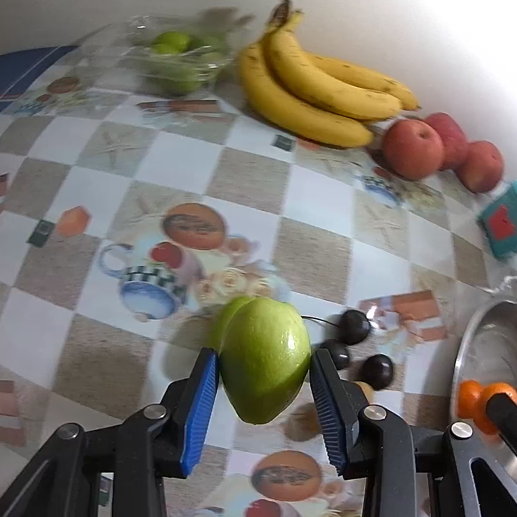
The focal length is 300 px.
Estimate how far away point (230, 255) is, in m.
0.227
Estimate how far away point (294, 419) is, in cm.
19.3
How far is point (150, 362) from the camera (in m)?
0.188
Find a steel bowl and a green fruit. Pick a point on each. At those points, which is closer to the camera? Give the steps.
Steel bowl: pixel (504, 346), depth ~ 25.8 cm
Green fruit: pixel (265, 348), depth ~ 11.1 cm
Compare the depths: 11.1 < 25.8
Closer: green fruit
